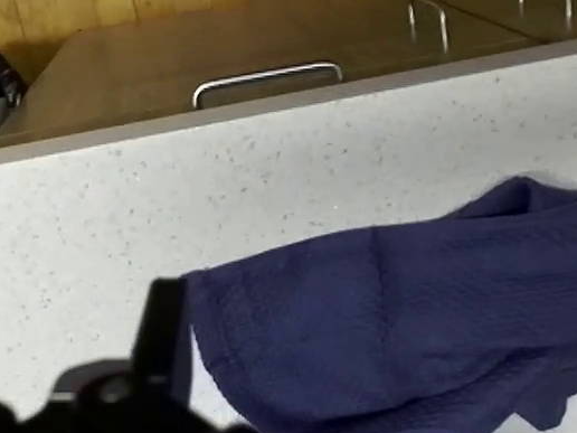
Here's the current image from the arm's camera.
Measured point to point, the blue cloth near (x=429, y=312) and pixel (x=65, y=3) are thirty-nine inches apart.
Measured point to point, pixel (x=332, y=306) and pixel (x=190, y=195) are four inches apart.
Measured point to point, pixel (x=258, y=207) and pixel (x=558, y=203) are seven inches apart.
